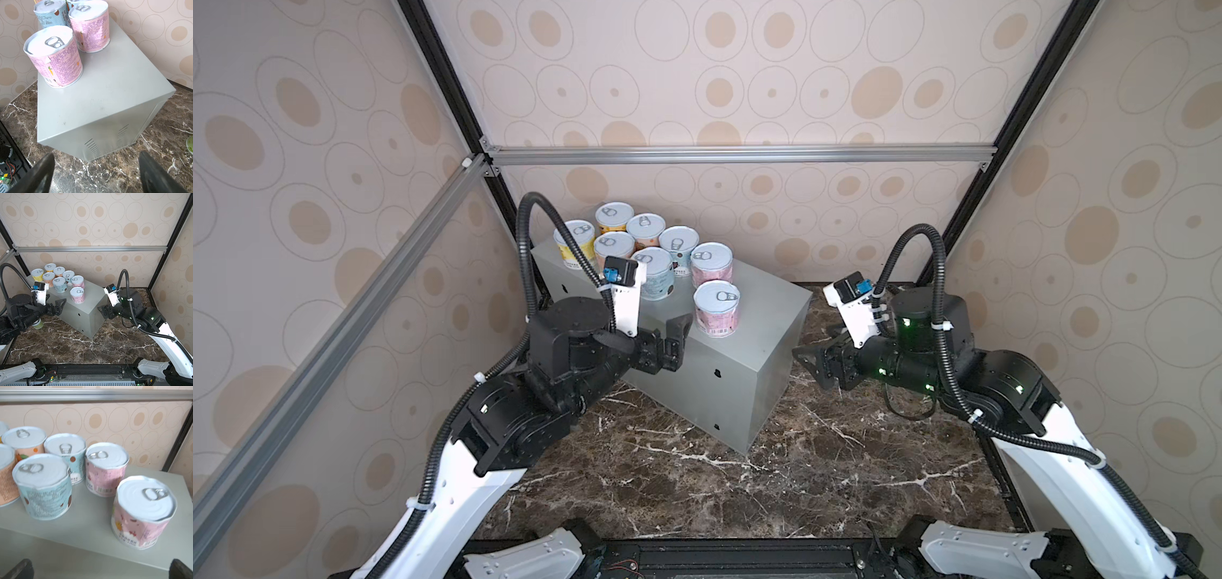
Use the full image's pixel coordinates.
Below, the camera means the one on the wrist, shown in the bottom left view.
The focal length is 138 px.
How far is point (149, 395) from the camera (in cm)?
58.1
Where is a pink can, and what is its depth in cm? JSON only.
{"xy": [144, 512], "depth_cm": 15.7}
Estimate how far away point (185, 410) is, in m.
0.743
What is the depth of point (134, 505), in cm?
16.3
